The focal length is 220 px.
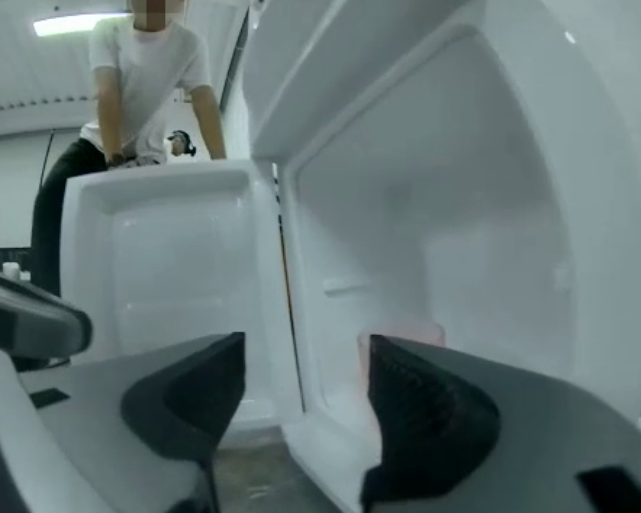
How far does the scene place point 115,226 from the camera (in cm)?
23.6

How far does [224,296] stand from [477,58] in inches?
13.07

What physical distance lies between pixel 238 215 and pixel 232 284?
0.304 ft

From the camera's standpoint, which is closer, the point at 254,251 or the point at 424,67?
the point at 424,67

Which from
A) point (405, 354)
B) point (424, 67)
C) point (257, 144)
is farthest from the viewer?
point (257, 144)

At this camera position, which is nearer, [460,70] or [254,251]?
[460,70]

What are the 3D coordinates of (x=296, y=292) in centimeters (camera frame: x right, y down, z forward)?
(-2.8, 4.3, 26.3)

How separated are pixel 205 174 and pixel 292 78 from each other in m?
0.167

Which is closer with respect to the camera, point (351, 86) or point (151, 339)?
point (351, 86)

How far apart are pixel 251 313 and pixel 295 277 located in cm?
7.9

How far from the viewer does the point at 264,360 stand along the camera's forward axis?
0.905ft

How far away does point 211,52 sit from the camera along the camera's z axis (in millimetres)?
1773

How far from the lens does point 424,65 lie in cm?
10.0

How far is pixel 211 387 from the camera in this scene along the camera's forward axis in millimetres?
68

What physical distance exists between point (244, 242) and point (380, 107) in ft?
0.728

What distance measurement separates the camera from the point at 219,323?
0.887 feet

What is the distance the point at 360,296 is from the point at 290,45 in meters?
0.282

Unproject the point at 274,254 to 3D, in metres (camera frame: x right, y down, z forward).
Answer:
(-0.055, -0.002, 0.262)

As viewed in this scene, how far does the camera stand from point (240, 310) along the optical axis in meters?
0.276

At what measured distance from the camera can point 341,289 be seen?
0.915ft

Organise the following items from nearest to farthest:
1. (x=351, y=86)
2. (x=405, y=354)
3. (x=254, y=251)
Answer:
(x=405, y=354) < (x=351, y=86) < (x=254, y=251)

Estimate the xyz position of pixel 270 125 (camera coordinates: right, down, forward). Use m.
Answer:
(-0.050, -0.131, 0.193)

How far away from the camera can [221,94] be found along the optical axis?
91.90 inches
